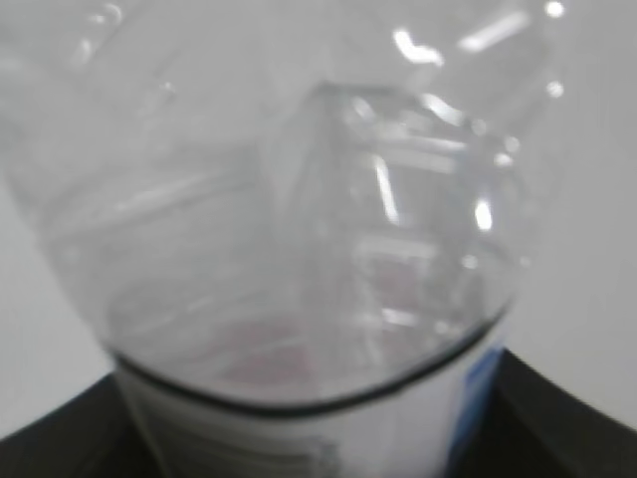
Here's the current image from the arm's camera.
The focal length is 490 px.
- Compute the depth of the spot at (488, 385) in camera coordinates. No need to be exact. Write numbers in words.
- three inches
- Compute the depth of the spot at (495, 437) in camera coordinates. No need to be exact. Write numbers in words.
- three inches
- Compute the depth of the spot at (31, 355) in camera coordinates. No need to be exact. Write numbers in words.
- eight inches
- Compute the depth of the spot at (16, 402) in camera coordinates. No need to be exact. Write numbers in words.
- eight inches
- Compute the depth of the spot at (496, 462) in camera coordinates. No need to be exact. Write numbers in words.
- three inches
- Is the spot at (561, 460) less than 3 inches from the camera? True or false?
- true
